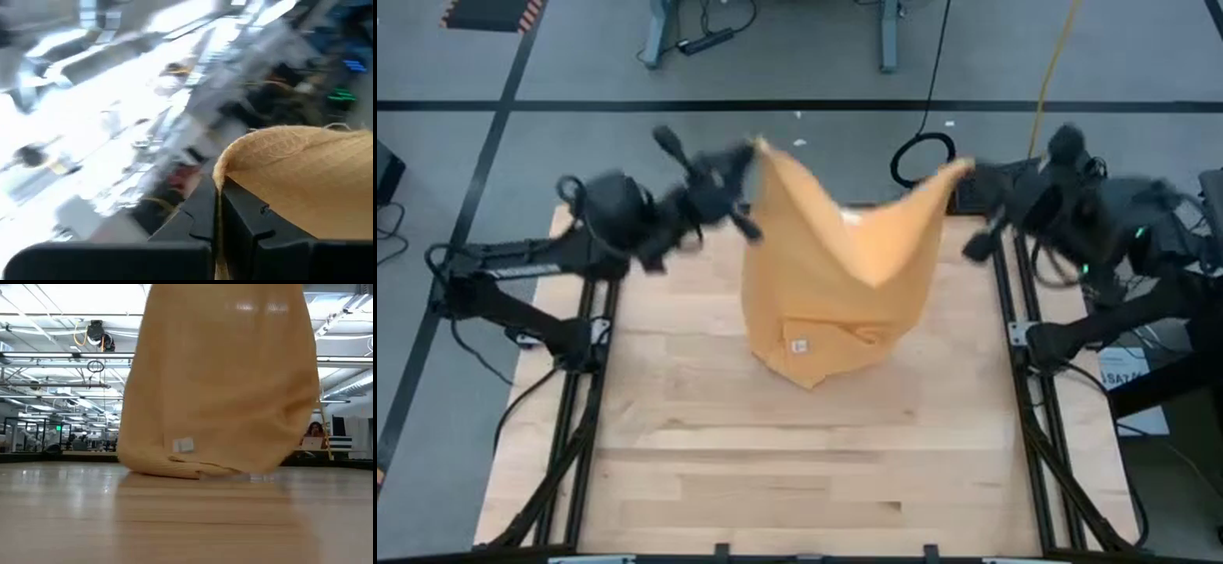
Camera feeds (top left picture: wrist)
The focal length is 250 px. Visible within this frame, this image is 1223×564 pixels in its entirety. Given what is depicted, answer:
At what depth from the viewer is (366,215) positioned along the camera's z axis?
4.36 inches

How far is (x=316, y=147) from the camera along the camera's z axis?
10.8 cm

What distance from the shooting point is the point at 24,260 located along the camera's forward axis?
1.47 inches

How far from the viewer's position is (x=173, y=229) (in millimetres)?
60

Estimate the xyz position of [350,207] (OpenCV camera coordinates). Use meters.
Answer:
(0.076, 0.031, 0.112)

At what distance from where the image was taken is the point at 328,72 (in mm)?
3795

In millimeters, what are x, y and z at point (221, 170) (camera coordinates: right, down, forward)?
(14, 12, 98)

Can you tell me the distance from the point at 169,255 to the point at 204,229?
0.026 metres

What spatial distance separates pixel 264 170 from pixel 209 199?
0.043m

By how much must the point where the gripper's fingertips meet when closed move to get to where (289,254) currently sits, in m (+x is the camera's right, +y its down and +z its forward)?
(0.003, 0.001, -0.064)

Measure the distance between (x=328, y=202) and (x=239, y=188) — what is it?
0.183 feet

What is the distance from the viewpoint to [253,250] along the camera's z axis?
2.47 inches

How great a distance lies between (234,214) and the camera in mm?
71

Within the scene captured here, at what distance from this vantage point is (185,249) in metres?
0.036

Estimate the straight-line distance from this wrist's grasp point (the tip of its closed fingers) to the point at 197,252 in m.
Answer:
0.075

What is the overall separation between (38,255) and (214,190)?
0.186 ft

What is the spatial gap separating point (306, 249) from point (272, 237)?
20mm

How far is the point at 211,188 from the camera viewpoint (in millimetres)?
86

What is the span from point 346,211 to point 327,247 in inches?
3.80

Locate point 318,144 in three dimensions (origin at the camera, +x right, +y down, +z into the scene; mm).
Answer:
(58, 2, 108)
